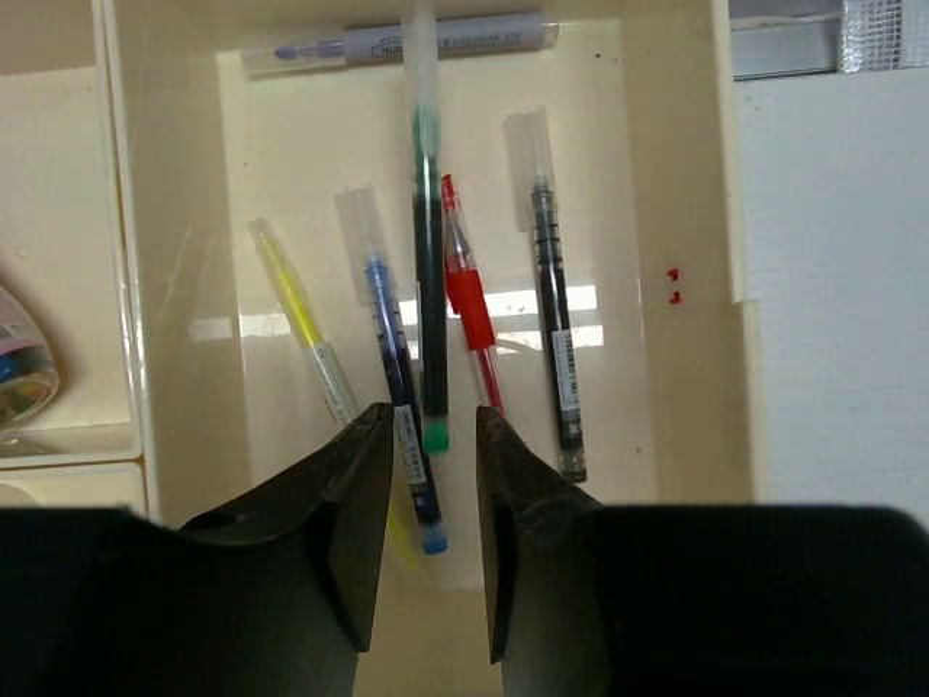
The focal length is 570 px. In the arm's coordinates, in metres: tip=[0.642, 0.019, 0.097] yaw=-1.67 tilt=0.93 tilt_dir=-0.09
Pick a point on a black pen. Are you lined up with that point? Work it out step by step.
Black pen: at (527, 129)
Where the gripper would land if it went straight down: (441, 406)
Gap right in the image ≈ 0.033 m
Gap up in the image ≈ 0.106 m
Image right, in the arm's axes = (cos(yaw), sin(yaw)) = (cos(-1.67), sin(-1.67)) = (-0.099, -0.995)
Image up, in the arm's axes = (-sin(yaw), cos(yaw)) = (0.995, -0.099)
Move = gap right × image right + gap up × image up = 0.033 × (-0.099, -0.995) + 0.106 × (0.995, -0.099) = (0.102, -0.043) m
Goal = tip + move = (0.642, 0.019) + (0.102, -0.043) = (0.744, -0.024) m
Distance to move = √(0.102² + (-0.043)²) = 0.111 m
Lined up (within 0.02 m)? 0.111 ≥ 0.02, so no
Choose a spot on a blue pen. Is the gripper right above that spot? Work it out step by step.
Blue pen: at (356, 204)
Where the gripper would land if it went straight down: (441, 406)
Gap right in the image ≈ -0.033 m
Gap up in the image ≈ 0.077 m
Image right, in the arm's axes = (cos(yaw), sin(yaw)) = (cos(-1.67), sin(-1.67)) = (-0.099, -0.995)
Image up, in the arm's axes = (-sin(yaw), cos(yaw)) = (0.995, -0.099)
Move = gap right × image right + gap up × image up = -0.033 × (-0.099, -0.995) + 0.077 × (0.995, -0.099) = (0.080, 0.025) m
Goal = tip + move = (0.642, 0.019) + (0.080, 0.025) = (0.722, 0.044) m
Distance to move = √(0.080² + 0.025²) = 0.084 m
Lined up (within 0.02 m)? 0.084 ≥ 0.02, so no
